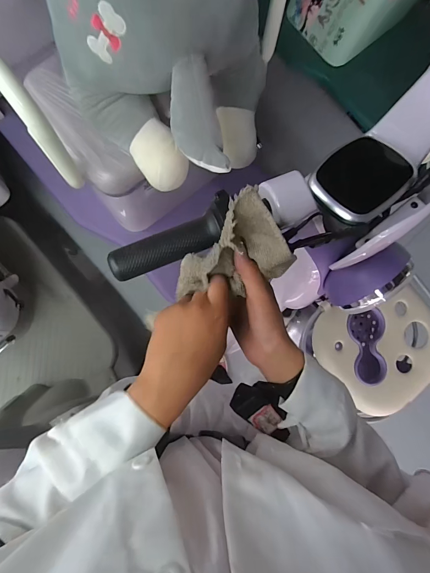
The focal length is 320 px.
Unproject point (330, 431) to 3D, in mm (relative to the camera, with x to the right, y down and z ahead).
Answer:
(111, 140, 308)

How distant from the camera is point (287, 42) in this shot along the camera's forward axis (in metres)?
1.27

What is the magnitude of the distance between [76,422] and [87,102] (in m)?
0.58

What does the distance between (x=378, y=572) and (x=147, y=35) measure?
1.964 ft

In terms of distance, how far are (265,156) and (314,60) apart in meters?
0.44

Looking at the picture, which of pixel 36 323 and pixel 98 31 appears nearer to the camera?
pixel 98 31

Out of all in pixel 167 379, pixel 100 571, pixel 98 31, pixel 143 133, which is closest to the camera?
pixel 100 571

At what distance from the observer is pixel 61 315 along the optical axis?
1.08m

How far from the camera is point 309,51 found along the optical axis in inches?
49.33

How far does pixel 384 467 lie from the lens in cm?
32.4

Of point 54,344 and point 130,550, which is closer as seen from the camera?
point 130,550

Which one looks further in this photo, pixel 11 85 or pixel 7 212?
pixel 7 212

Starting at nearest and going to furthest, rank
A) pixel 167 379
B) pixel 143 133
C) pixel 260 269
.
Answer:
pixel 167 379 < pixel 260 269 < pixel 143 133

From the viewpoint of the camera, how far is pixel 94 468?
23.8 centimetres

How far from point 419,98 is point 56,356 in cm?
113.5

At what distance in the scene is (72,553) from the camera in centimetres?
16.3

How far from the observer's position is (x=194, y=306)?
0.29 metres

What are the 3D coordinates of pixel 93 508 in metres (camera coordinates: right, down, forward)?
(-0.072, 0.131, 0.187)

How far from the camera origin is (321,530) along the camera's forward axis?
6.79 inches

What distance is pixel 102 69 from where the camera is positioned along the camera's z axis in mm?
522

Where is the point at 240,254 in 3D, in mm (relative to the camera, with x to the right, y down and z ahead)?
(25, -31, 308)

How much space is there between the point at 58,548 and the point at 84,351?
1.01 metres

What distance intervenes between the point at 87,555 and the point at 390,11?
1589 mm
